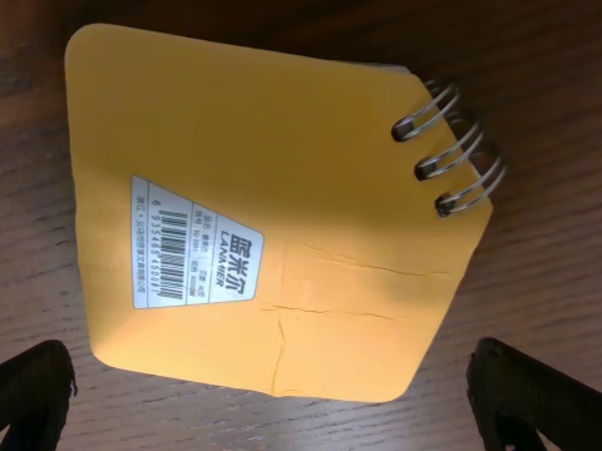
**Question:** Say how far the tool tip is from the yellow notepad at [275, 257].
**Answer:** Something like 1.2 inches.

